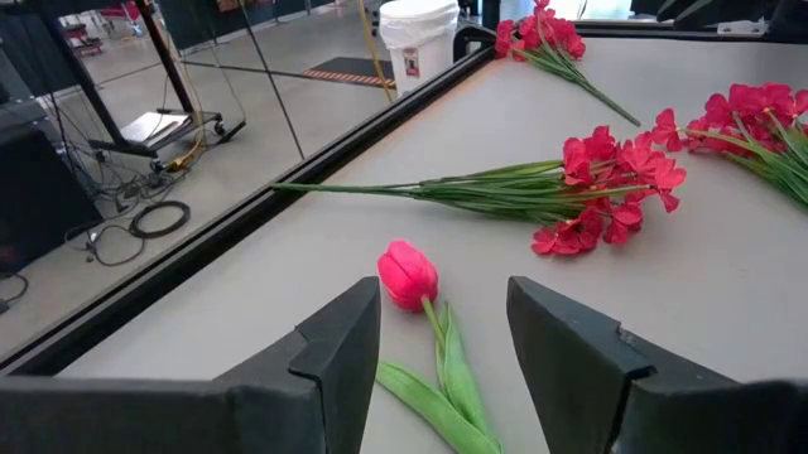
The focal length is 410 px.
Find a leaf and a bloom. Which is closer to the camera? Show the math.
Leaf: at (461, 391), depth: about 19.5 cm
Bloom: at (408, 273), depth: about 23.5 cm
Depths: 19.5 < 23.5
Closer: leaf
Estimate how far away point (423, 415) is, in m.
0.195
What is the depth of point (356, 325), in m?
0.076
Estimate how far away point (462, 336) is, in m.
0.231
